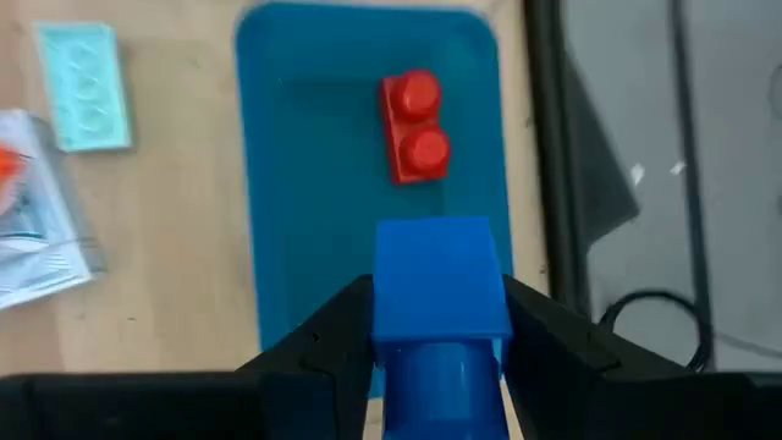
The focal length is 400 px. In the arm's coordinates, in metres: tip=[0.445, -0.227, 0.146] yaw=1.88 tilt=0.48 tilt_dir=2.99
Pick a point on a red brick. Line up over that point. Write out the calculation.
Red brick: pixel (416, 126)
Spot straight below the gripper: (431, 289)
Error right in the image: about 0.027 m (as if seen from straight overhead; perspective puts the point's pixel left of the landing spot)
Error up in the image: about 0.082 m
Image right, in the arm's axes = (cos(yaw), sin(yaw)) = (cos(1.88), sin(1.88)) = (-0.304, 0.953)
Image up, in the arm's axes = (-sin(yaw), cos(yaw)) = (-0.953, -0.304)
Move = error right * image right + error up * image up = 0.027 * (-0.304, 0.953) + 0.082 * (-0.953, -0.304) = (-0.086, 0.001) m
Target = tip + move = (0.445, -0.227) + (-0.086, 0.001) = (0.359, -0.226) m
Distance to move = sqrt((-0.086)^2 + 0.001^2) = 0.086 m
Lined up to begin with (within 0.02 m)? 0.086 >= 0.02, so no
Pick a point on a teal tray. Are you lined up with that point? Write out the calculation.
Teal tray: pixel (295, 183)
Spot straight below the gripper: (431, 289)
Error right in the image: about -0.040 m
Error up in the image: about 0.049 m
Image right, in the arm's axes = (cos(yaw), sin(yaw)) = (cos(1.88), sin(1.88)) = (-0.304, 0.953)
Image up, in the arm's axes = (-sin(yaw), cos(yaw)) = (-0.953, -0.304)
Move = error right * image right + error up * image up = -0.040 * (-0.304, 0.953) + 0.049 * (-0.953, -0.304) = (-0.035, -0.053) m
Target = tip + move = (0.445, -0.227) + (-0.035, -0.053) = (0.410, -0.280) m
Distance to move = sqrt((-0.035)^2 + (-0.053)^2) = 0.064 m
Lined up (within 0.02 m)? 0.064 >= 0.02, so no
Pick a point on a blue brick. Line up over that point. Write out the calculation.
Blue brick: pixel (440, 287)
Spot straight below the gripper: (431, 289)
Error right in the image: about -0.004 m
Error up in the image: about 0.002 m
Image right, in the arm's axes = (cos(yaw), sin(yaw)) = (cos(1.88), sin(1.88)) = (-0.304, 0.953)
Image up, in the arm's axes = (-sin(yaw), cos(yaw)) = (-0.953, -0.304)
Move = error right * image right + error up * image up = -0.004 * (-0.304, 0.953) + 0.002 * (-0.953, -0.304) = (-0.001, -0.004) m
Target = tip + move = (0.445, -0.227) + (-0.001, -0.004) = (0.444, -0.231) m
Distance to move = sqrt((-0.001)^2 + (-0.004)^2) = 0.004 m
Lined up to begin with (within 0.02 m)? 0.004 < 0.02, so yes
